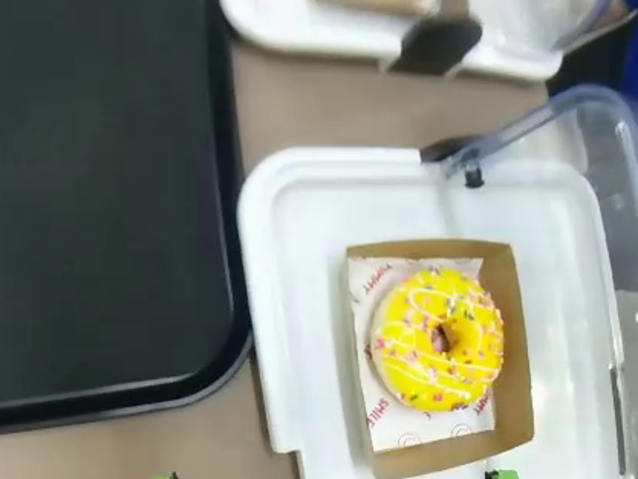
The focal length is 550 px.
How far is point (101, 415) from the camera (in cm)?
28.1
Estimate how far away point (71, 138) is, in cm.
29.2
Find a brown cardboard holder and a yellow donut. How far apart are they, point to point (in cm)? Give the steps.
Brown cardboard holder: pixel (445, 453), depth ≈ 35.9 cm
Yellow donut: pixel (438, 329), depth ≈ 36.3 cm
Offset across the image ≈ 8.3 cm
Depth offset = 36.3 - 35.9 = 0.4 cm
Total distance = √(offset across the image² + depth offset²) = √(8.3² + 0.4²) = 8.3 cm
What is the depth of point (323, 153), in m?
0.339
